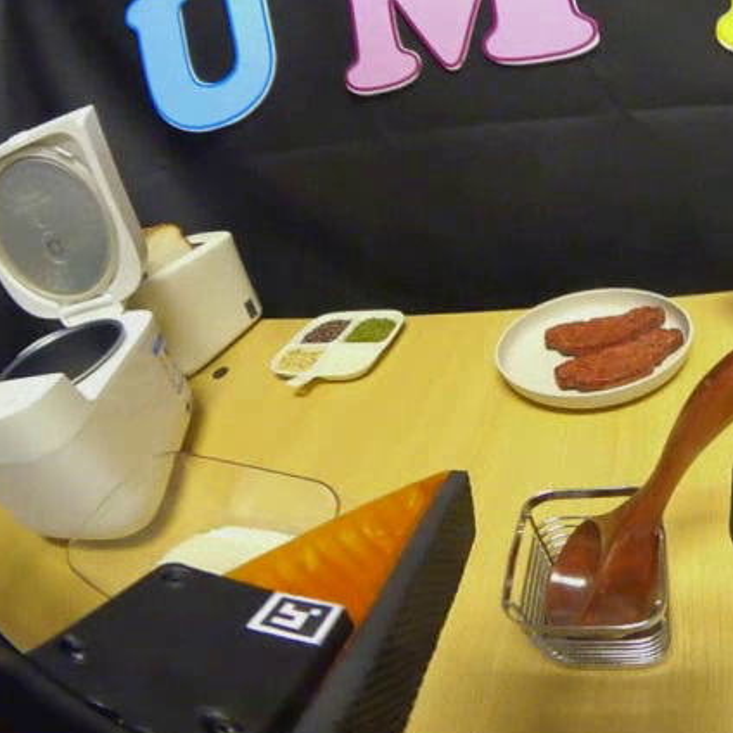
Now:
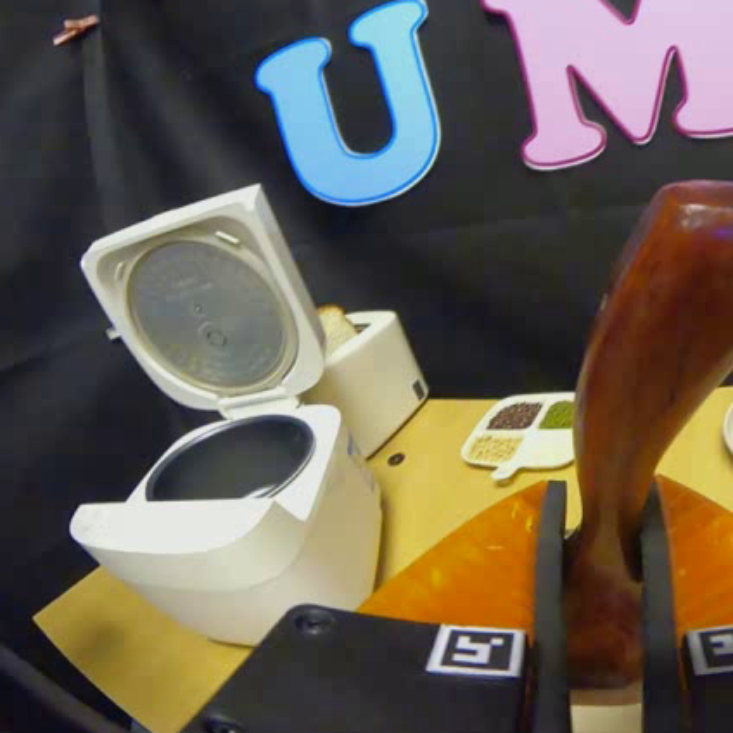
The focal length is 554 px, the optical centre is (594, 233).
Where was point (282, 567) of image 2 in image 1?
[65, 439]
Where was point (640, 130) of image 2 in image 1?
[452, 57]
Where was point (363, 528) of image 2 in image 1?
[162, 421]
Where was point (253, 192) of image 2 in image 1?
[86, 111]
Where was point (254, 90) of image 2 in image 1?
[124, 28]
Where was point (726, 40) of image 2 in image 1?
out of view
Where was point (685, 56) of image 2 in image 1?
out of view
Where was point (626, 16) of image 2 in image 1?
out of view
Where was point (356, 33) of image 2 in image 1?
out of view
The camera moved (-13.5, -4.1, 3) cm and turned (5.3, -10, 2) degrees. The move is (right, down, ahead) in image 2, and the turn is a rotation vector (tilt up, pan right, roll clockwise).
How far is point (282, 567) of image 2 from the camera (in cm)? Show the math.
In image 1: (65, 439)
Lens distortion: too large to triangulate
Estimated depth ≈ 26.0 cm
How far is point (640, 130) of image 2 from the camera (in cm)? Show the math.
In image 1: (452, 57)
Lens distortion: too large to triangulate
Estimated depth ≈ 69.4 cm
